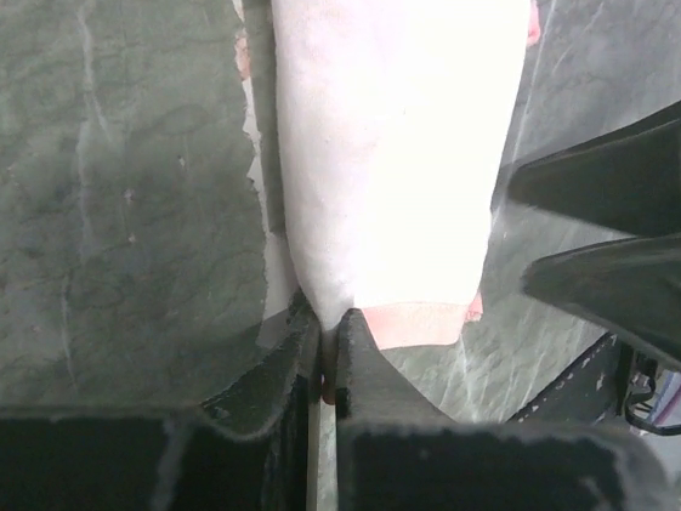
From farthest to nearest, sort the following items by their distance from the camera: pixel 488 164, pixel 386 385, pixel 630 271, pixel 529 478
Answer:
pixel 488 164 → pixel 630 271 → pixel 386 385 → pixel 529 478

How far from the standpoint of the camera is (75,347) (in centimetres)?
11.1

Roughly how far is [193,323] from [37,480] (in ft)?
0.32

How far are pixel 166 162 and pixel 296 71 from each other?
0.116ft

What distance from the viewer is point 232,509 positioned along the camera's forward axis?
4.6 centimetres

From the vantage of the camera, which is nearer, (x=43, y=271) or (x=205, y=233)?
(x=43, y=271)

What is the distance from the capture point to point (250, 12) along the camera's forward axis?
0.12 metres

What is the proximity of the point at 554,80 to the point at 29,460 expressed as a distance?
221 mm

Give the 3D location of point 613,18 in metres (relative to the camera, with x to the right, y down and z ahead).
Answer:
(0.122, -0.105, 0.227)

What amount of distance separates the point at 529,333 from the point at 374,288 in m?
0.14

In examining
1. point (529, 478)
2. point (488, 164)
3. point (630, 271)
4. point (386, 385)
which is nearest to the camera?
point (529, 478)

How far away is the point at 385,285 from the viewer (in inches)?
5.90

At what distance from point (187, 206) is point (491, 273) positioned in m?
0.14

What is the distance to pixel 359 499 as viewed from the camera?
0.03m

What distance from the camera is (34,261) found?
101 millimetres

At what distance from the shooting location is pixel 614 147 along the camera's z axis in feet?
0.54

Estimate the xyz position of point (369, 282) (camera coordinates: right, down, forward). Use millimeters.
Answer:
(8, 7, 146)

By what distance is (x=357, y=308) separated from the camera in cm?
13.9

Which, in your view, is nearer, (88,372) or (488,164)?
(88,372)

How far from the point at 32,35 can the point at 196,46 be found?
0.100 ft

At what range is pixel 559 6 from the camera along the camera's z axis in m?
0.20

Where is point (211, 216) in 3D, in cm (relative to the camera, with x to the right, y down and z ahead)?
(-3.0, -0.9, 12.3)
